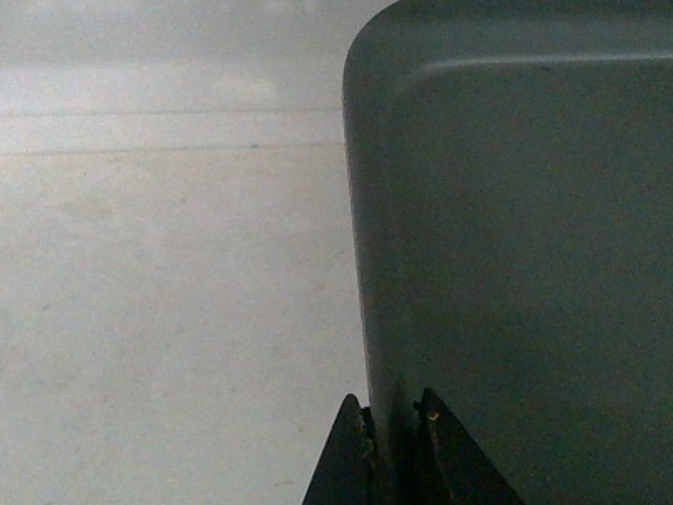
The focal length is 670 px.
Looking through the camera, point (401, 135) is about 14.5cm away.
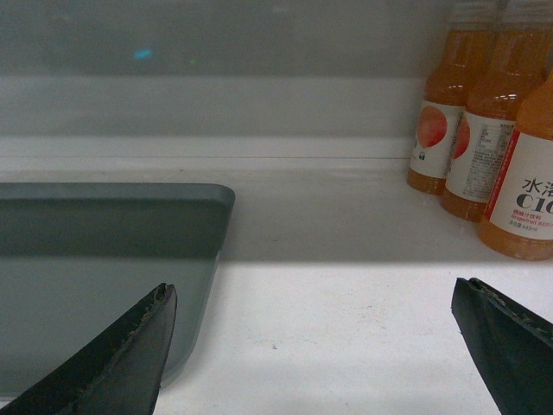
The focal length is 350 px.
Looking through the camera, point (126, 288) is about 26.5cm away.
